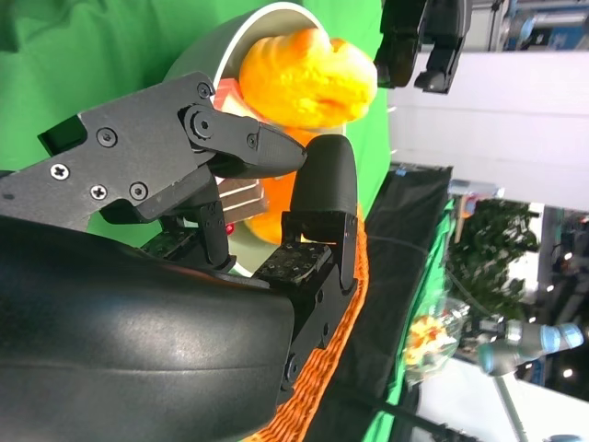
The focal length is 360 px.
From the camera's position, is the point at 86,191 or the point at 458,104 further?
the point at 458,104

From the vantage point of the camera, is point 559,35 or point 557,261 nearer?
point 559,35

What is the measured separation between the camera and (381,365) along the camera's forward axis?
0.907 metres

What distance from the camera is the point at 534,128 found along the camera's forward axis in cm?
217.9

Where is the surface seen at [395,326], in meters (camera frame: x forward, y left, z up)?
(0.959, -0.259, -0.286)

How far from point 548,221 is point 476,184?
5.320 meters

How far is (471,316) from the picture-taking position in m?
1.136

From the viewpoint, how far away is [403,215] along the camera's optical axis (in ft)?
3.819

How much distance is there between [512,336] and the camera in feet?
3.523

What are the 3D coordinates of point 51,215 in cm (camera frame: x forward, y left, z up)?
(7.8, 5.5, 0.1)

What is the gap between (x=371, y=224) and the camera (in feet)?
3.847

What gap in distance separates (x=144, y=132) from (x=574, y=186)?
2.852m

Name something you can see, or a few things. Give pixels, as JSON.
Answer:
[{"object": "bowl", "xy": [207, 55]}]

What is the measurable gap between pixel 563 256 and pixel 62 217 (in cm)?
694.4

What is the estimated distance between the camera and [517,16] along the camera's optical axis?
250.4cm

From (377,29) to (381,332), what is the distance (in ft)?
2.380

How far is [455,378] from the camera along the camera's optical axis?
1746mm
